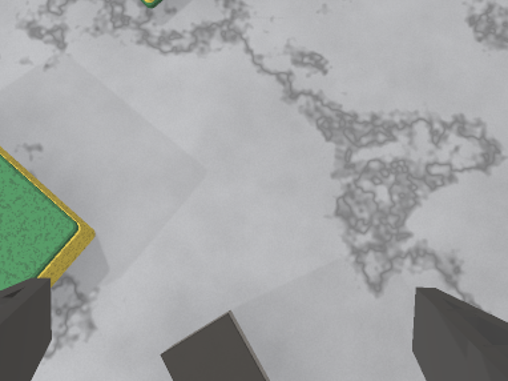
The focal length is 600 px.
Prompt: In the direction the gripper is pointing, how far off is the block at (218,364)? Use a full sentence.
Response: Looking down the gripper's axis, the fingertips are behind the block at (218,364) by 9.6 cm.

Prompt: In a straight line, how far is the spot at (146,317) from the fingertips? Tell me briefly.
Response: The spot at (146,317) sits 16.4 cm from the gripper's fingertips.

Prompt: What's the lateral misalignment of the block at (218,364) relative to the jaws? Use a full sentence.
Response: To line the gripper up with the block at (218,364), it needs to move 0.6 cm left.

